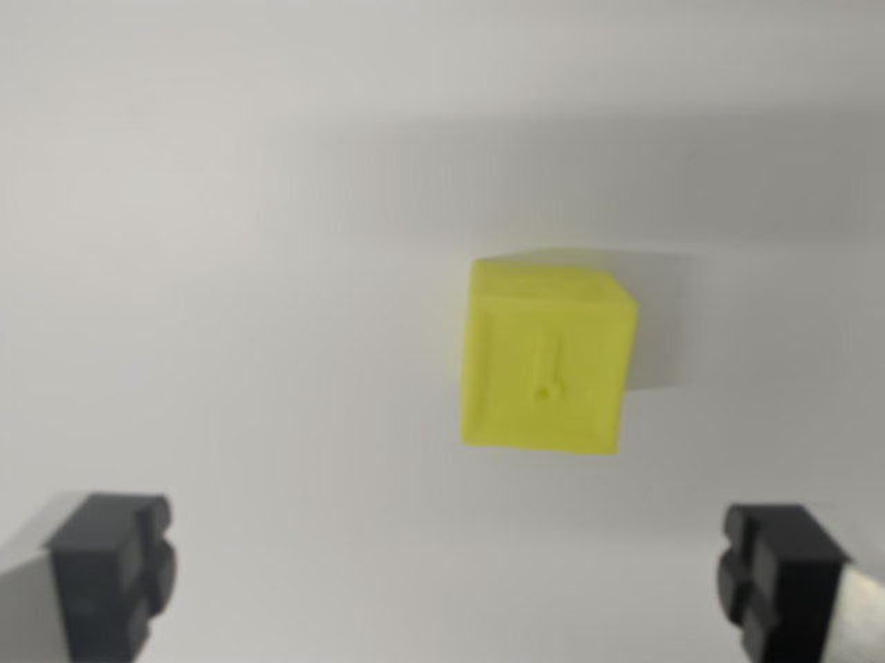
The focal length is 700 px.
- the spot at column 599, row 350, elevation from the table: 5 cm.
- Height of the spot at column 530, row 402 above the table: 5 cm.
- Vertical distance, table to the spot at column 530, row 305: 5 cm.
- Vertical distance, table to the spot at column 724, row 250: 0 cm.
